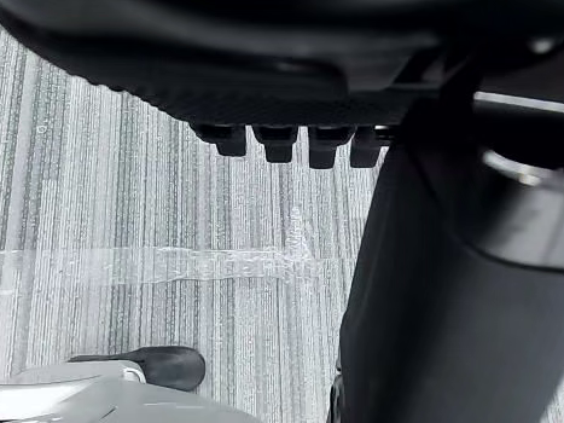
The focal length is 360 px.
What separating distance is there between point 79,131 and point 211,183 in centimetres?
23.1

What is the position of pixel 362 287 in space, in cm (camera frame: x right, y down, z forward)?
(1.4, 1.3, 6.0)

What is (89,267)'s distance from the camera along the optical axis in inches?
23.04

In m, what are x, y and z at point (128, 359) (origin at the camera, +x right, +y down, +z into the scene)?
(-0.226, 0.219, 0.553)

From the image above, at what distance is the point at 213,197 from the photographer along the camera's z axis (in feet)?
2.083

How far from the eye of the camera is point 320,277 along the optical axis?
2.082ft

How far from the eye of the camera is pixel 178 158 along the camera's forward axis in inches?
25.15

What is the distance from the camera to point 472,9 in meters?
0.040

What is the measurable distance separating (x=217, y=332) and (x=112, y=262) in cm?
20.0

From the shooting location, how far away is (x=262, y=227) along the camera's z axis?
2.091 feet

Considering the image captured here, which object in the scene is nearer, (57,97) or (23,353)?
(23,353)

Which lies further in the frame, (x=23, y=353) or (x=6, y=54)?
(x=6, y=54)

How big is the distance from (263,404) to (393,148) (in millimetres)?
620

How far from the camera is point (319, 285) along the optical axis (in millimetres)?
632

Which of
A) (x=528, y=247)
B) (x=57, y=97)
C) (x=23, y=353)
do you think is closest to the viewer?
(x=528, y=247)

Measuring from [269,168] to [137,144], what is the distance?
22.9cm

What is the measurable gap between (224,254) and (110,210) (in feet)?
0.637

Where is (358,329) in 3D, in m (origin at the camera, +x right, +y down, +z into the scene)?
(0.013, 0.020, 0.059)

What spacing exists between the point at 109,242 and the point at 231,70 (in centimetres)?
61.3

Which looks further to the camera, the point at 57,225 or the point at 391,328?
the point at 57,225

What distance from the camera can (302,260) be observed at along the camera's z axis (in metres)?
0.636

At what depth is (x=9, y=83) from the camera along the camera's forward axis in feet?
2.051

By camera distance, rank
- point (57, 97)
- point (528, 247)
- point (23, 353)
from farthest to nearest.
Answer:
point (57, 97) → point (23, 353) → point (528, 247)
